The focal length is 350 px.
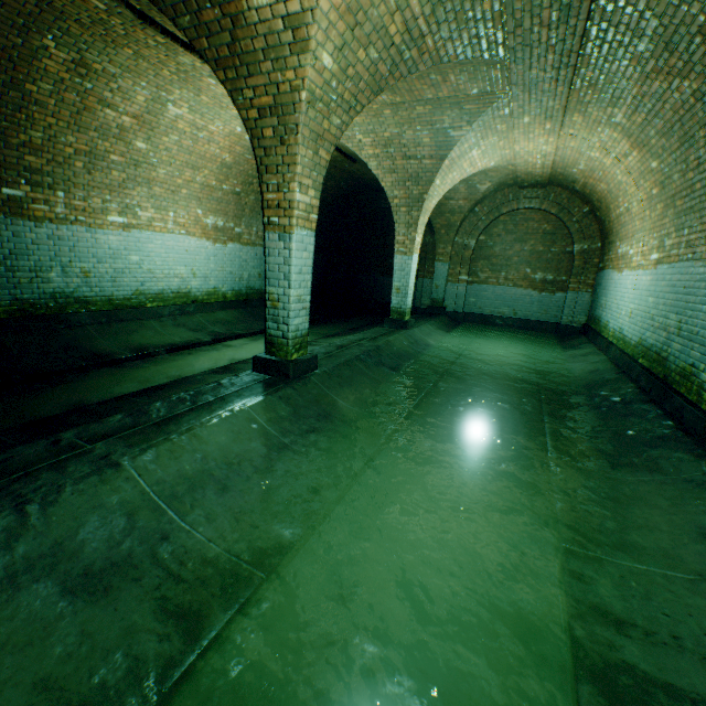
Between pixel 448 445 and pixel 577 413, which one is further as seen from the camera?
pixel 577 413

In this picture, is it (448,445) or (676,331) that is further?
(676,331)

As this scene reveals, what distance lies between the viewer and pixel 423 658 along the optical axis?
6.11 feet

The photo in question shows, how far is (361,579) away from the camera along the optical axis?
230 centimetres

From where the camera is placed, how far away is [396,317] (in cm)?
910

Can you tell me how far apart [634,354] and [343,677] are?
709cm

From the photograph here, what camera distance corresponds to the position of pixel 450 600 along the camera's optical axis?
2.20 metres

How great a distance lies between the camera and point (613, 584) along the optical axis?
2.24 metres

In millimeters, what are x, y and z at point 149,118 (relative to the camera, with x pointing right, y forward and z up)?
(-3779, 6555, 4353)

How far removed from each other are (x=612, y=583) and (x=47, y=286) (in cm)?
853

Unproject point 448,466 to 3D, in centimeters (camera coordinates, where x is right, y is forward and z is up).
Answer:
(101, 372, -119)

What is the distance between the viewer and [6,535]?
1.90 m

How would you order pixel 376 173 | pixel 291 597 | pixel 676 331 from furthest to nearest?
pixel 376 173, pixel 676 331, pixel 291 597

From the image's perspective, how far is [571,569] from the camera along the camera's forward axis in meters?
2.34

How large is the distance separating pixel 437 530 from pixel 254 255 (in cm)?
984

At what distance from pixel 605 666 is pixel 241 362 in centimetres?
582

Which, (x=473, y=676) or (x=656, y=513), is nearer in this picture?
(x=473, y=676)

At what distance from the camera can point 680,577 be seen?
2.26 meters

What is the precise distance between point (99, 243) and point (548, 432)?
8.38m

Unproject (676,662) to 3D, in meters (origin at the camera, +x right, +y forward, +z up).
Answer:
(1.63, 1.78, -1.56)

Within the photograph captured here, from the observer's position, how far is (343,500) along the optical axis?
10.0ft

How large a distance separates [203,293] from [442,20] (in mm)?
7652

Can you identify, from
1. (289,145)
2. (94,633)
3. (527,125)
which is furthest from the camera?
(527,125)
